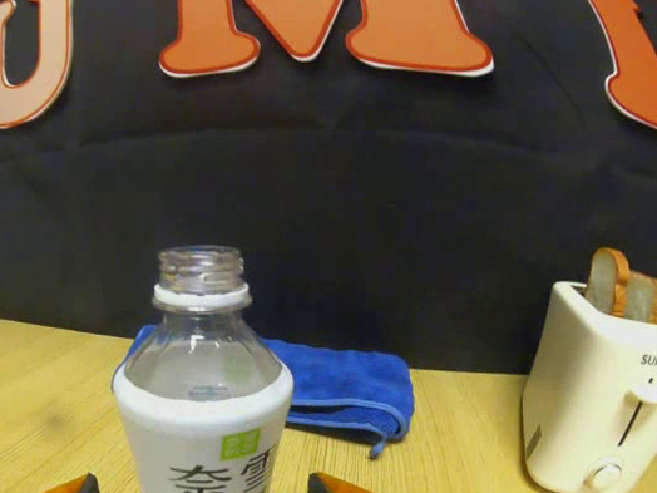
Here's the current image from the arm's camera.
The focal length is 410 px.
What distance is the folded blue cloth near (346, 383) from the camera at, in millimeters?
approx. 344 millimeters

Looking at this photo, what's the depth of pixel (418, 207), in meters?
approx. 0.390 meters

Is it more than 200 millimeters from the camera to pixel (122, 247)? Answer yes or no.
yes

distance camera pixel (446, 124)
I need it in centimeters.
approx. 36.2 centimeters

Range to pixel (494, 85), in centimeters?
approx. 34.2 centimeters

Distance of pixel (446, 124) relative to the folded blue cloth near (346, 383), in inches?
approx. 11.4 inches

